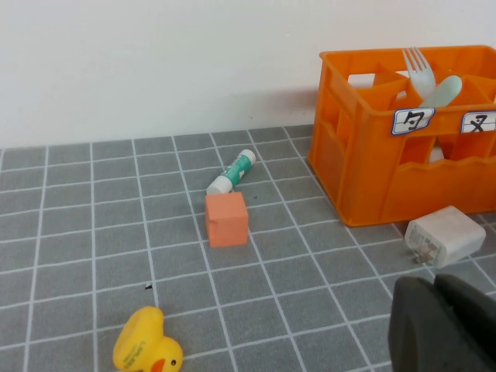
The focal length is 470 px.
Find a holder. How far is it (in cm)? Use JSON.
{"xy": [364, 178], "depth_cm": 44.5}
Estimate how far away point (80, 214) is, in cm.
48.1
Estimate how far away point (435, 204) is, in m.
0.485
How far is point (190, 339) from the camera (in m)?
0.367
